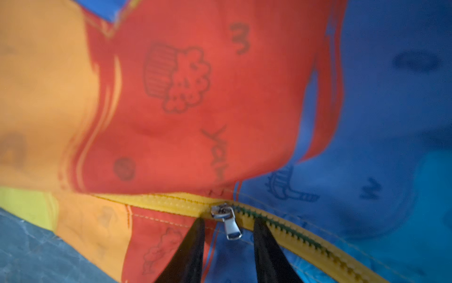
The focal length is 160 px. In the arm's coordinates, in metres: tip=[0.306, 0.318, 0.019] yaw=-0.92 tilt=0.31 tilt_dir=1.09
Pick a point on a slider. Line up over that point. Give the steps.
Slider: pixel (219, 210)
Going straight down, the gripper lands at: (225, 227)
Gap right in the picture ≈ -0.003 m
Gap up in the picture ≈ 0.012 m
Picture right, in the arm's axes = (cos(yaw), sin(yaw)) = (cos(-0.92), sin(-0.92)) = (0.606, -0.796)
Picture up, in the arm's axes = (-sin(yaw), cos(yaw)) = (0.796, 0.606)
Move = gap right × picture right + gap up × picture up = -0.003 × (0.606, -0.796) + 0.012 × (0.796, 0.606) = (0.008, 0.010) m
New position = tip + move = (0.306, 0.318) + (0.008, 0.010) = (0.314, 0.328) m
Distance to move = √(0.008² + 0.010²) = 0.013 m
Lined up before moving (within 0.02 m)? 0.013 < 0.02, so yes
